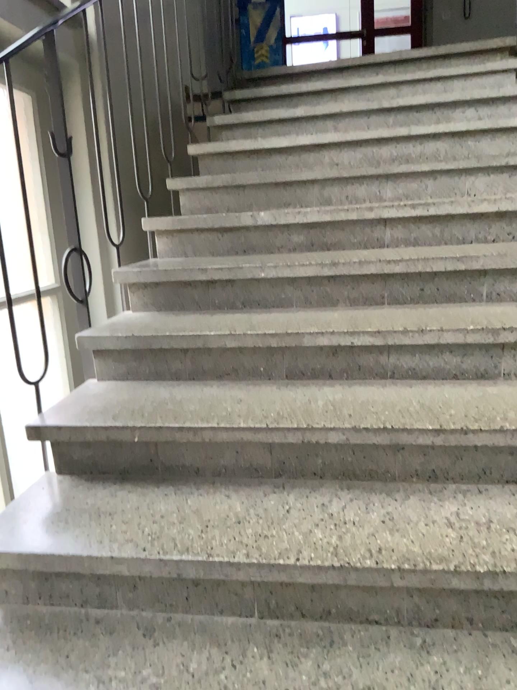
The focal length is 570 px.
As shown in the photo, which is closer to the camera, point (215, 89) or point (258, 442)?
point (258, 442)

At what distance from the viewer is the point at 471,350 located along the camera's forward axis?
1.61 m

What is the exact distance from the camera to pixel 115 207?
83.7 inches

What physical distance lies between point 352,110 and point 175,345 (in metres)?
1.78

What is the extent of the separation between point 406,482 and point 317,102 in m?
2.33

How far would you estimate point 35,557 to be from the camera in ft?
4.06

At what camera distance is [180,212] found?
8.15 ft

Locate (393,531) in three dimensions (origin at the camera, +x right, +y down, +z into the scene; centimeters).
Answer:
(29, 41, 121)

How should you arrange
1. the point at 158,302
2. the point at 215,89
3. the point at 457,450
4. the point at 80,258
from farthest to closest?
the point at 215,89
the point at 158,302
the point at 80,258
the point at 457,450

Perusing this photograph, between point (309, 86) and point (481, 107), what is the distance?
3.61 ft

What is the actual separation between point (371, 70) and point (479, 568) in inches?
121

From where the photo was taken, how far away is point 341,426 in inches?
55.2

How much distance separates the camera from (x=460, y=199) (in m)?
2.17

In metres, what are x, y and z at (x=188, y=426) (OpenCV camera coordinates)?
(-0.17, 0.22, 1.45)

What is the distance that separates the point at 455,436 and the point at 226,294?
38.4 inches

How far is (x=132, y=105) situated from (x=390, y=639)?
291cm

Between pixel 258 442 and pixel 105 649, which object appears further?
pixel 258 442

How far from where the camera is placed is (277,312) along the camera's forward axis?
1.81 meters

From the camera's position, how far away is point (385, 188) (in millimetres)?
2369

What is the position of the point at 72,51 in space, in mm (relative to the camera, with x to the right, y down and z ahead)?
(-601, -931, 1866)

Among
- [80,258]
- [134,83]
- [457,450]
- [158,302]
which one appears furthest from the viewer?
[134,83]

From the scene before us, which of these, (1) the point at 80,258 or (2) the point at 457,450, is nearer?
(2) the point at 457,450

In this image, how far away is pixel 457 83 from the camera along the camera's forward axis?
292 cm
